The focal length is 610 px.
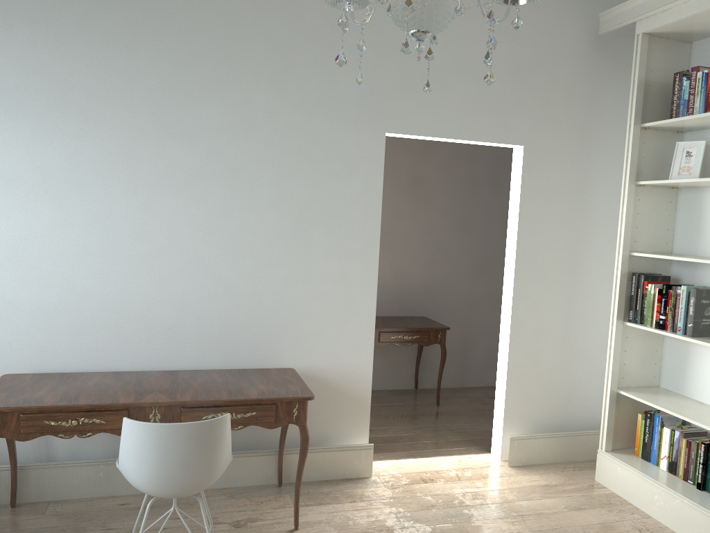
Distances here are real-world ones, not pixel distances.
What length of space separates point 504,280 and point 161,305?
211 cm

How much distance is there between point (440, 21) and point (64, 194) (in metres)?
2.31

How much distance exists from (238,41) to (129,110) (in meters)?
0.67

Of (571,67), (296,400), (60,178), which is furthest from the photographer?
(571,67)

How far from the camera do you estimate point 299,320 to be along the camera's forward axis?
349 cm

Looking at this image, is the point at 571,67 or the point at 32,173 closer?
the point at 32,173

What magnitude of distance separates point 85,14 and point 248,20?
0.80 metres

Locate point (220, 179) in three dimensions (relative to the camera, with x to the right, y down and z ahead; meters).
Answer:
(-0.72, -0.47, 3.29)

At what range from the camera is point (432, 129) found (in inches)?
142

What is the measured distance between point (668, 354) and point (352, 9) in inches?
119

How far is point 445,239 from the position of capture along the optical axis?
547cm

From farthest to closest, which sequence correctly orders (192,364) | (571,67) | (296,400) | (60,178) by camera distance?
(571,67) → (192,364) → (60,178) → (296,400)

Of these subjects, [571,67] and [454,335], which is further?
[454,335]

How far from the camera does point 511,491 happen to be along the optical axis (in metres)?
3.51

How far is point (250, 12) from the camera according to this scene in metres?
3.26

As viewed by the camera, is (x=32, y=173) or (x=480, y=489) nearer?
(x=32, y=173)

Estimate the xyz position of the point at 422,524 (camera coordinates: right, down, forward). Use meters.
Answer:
(0.34, 1.29, 3.08)

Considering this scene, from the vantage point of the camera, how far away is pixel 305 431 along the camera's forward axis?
291 cm

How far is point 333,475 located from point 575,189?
2312 mm

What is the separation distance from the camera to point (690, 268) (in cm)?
356

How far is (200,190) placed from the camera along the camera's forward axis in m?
3.27

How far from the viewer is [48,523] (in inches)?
114

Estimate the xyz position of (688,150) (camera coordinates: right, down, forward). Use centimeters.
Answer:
(185, -64, 340)
